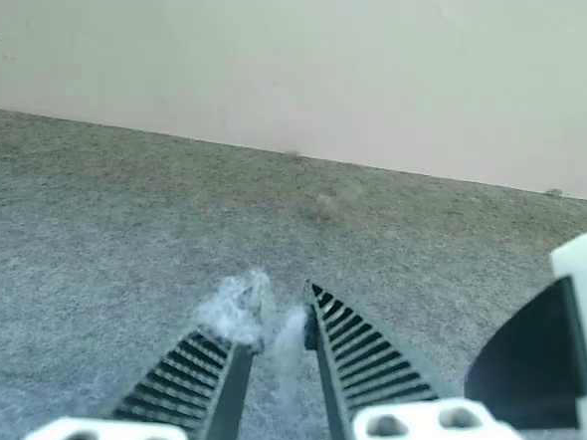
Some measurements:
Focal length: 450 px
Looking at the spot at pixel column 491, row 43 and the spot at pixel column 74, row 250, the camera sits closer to the spot at pixel column 74, row 250.
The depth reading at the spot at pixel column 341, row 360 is ten centimetres.
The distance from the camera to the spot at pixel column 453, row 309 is thirty centimetres.
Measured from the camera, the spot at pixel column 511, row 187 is forty-five centimetres away.
